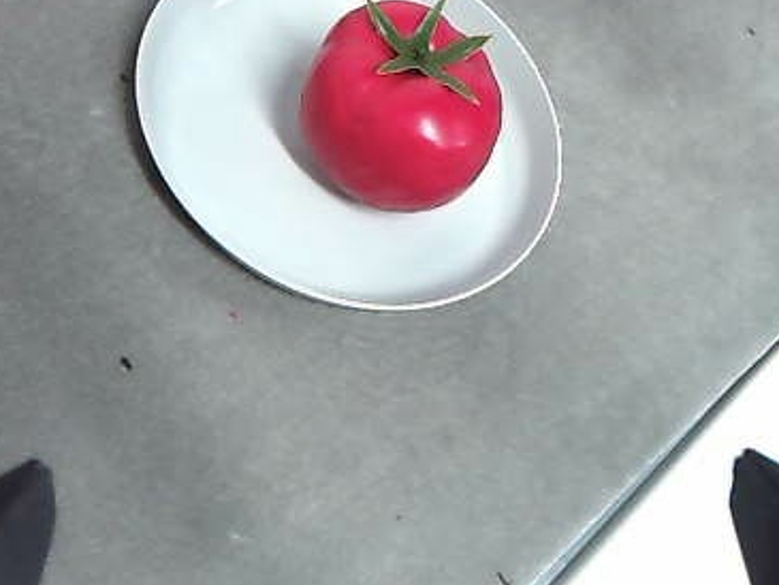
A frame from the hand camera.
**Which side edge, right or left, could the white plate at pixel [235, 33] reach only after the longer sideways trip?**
right

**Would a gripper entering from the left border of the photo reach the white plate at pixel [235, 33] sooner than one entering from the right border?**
yes

